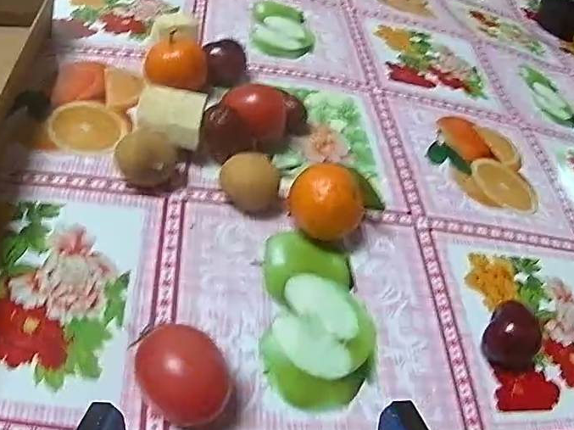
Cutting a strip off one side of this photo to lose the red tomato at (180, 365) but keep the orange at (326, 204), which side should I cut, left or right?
Left.
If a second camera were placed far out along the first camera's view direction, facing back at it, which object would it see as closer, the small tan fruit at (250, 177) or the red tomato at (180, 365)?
The small tan fruit.
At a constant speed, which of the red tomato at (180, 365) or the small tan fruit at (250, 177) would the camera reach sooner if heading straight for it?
The red tomato.
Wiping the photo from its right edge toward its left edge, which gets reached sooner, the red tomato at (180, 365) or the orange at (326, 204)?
The orange.
